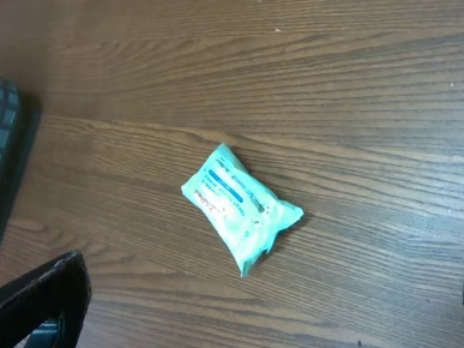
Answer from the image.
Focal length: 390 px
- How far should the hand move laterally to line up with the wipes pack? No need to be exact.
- left: 28 mm
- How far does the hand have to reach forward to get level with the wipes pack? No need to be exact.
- roughly 237 mm
